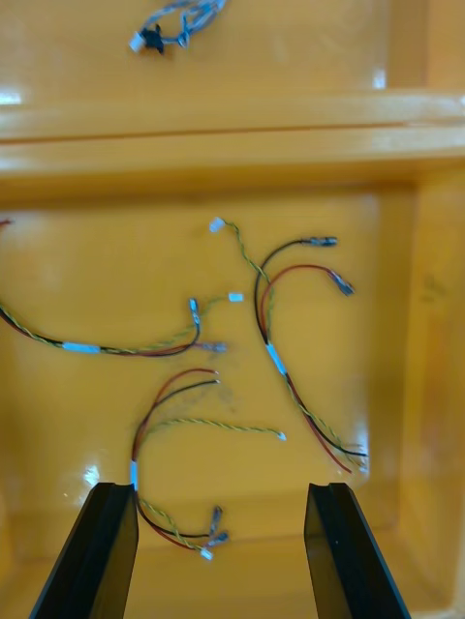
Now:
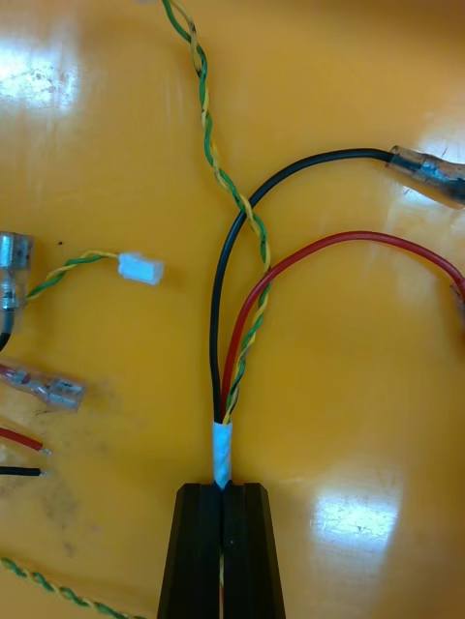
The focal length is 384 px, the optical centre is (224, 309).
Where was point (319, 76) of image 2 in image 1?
[272, 224]
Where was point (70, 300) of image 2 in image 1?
[213, 315]
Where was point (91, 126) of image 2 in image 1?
[207, 259]
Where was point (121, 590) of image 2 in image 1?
[256, 422]
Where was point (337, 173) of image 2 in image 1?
[287, 250]
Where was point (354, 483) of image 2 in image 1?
[328, 351]
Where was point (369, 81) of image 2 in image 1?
[287, 221]
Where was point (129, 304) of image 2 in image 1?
[233, 311]
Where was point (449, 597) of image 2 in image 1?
[380, 386]
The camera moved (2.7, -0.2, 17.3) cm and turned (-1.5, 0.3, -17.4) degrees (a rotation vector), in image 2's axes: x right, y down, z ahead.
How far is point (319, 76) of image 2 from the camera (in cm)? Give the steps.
Same point in image 1: (272, 224)
Lens distortion: small
Without the rotation = (272, 224) rotated by (1.5, -0.3, 17.4) degrees = (295, 232)
Disparity in y = 232 - 76 = 156 px
Pixels from centre = 232 - 309 = -77 px
Depth = (focal length * move down - pixels from centre * move ahead) / disparity = (384 * (-0.2) - (-77) * 17.3) / 156 = (-76.8 - (-1332.1)) / 156 = 1255.3 / 156 = 8.0 cm
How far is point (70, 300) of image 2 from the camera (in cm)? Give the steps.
Same point in image 1: (213, 315)
Lens distortion: small
Without the rotation = (213, 315) rotated by (1.5, -0.3, 17.4) degrees = (211, 301)
Disparity in x = 211 - 70 = 141 px
Pixels from centre = 211 - 224 = -13 px
Depth = (focal length * move right - pixels from centre * move ahead) / disparity = (384 * 2.7 - (-13) * 17.3) / 141 = (1036.8 - (-224.9)) / 141 = 1261.7 / 141 = 8.9 cm
